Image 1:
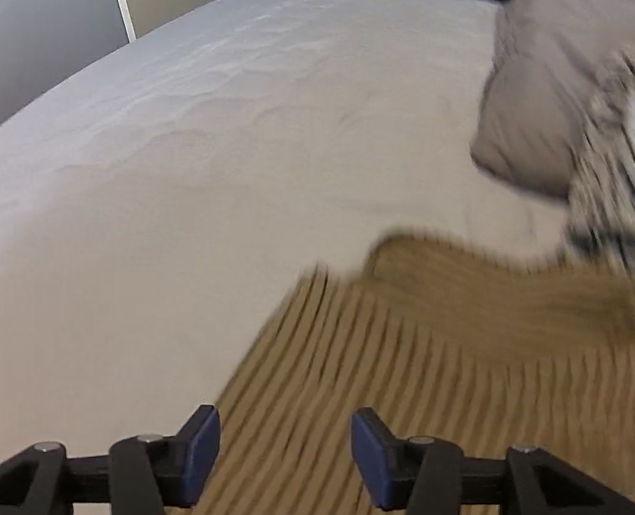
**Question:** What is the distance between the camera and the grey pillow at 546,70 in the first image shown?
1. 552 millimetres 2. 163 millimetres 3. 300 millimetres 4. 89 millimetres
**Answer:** 1

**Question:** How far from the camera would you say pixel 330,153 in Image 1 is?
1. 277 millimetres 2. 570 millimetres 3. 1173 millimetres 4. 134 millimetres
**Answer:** 2

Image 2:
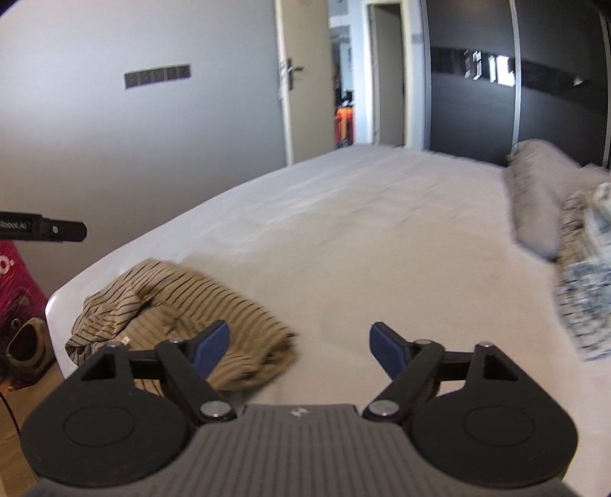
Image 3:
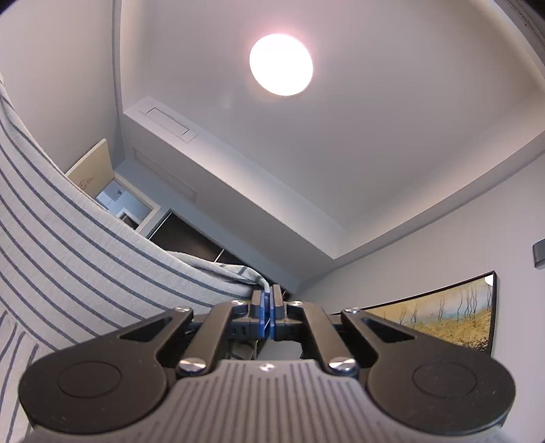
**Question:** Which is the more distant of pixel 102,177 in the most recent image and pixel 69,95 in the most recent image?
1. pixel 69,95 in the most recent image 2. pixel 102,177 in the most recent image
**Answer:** 2

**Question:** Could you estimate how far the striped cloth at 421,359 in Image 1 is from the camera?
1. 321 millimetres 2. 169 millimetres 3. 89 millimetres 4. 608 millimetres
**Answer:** 1

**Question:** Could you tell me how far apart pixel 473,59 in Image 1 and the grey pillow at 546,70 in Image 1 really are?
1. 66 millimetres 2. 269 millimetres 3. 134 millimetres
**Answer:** 2

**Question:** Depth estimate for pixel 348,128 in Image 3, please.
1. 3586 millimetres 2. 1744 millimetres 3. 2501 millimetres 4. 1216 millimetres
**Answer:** 2

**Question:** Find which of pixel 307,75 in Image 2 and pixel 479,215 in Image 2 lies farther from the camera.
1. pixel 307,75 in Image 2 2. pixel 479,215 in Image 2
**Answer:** 1

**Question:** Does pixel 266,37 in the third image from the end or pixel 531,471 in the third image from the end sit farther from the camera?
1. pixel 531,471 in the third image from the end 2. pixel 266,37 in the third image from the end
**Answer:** 2

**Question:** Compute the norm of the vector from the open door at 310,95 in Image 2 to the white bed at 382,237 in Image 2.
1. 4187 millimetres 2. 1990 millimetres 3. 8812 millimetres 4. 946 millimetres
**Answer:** 2

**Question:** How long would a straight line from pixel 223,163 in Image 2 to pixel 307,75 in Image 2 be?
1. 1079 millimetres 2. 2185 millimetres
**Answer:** 1

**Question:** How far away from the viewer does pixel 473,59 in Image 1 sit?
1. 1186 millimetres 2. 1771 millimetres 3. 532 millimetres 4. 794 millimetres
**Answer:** 4

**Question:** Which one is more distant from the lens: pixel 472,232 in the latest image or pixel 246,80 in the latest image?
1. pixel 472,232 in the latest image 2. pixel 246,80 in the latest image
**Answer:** 2

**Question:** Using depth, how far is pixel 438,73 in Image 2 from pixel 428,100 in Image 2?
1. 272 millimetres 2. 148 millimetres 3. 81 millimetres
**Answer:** 1

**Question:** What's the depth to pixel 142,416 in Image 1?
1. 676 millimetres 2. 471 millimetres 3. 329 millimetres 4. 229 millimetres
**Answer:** 3

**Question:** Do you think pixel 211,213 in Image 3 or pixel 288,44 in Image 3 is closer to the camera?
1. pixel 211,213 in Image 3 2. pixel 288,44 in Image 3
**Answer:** 2

